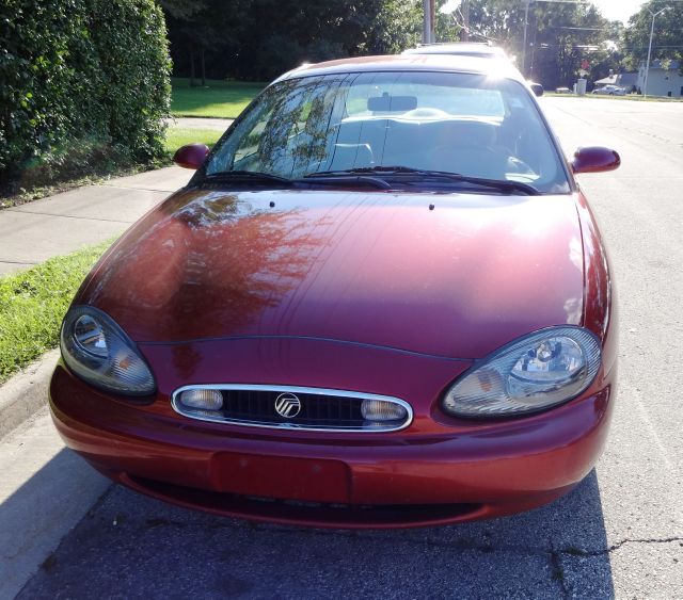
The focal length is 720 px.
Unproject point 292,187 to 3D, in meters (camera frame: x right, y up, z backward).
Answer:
(-0.22, 0.50, -3.21)

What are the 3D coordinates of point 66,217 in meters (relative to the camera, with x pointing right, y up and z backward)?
(-2.57, 0.77, -6.72)

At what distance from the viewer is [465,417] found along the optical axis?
2.06 meters

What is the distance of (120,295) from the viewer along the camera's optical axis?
97.0 inches

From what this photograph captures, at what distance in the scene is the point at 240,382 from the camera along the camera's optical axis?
2090 millimetres

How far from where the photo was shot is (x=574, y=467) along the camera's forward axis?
6.89 ft

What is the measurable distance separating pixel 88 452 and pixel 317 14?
129 feet

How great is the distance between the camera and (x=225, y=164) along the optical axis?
358 cm

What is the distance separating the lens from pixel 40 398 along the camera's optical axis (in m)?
3.48

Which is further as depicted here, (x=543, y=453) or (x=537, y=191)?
(x=537, y=191)

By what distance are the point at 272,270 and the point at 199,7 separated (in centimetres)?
2704

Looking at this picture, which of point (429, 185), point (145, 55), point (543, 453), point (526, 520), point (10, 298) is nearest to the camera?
point (543, 453)

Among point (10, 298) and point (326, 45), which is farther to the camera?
point (326, 45)

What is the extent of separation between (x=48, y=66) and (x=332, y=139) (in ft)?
15.8

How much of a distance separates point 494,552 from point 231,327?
1181mm

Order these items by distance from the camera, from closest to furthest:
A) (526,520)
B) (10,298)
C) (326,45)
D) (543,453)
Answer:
(543,453), (526,520), (10,298), (326,45)

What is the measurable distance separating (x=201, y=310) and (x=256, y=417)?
0.43m

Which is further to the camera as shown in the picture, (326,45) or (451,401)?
(326,45)

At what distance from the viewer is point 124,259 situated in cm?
273

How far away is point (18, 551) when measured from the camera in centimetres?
249

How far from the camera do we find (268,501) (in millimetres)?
2232

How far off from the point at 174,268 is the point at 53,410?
63 cm

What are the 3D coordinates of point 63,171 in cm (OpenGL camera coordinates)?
(-316, 147, -816)
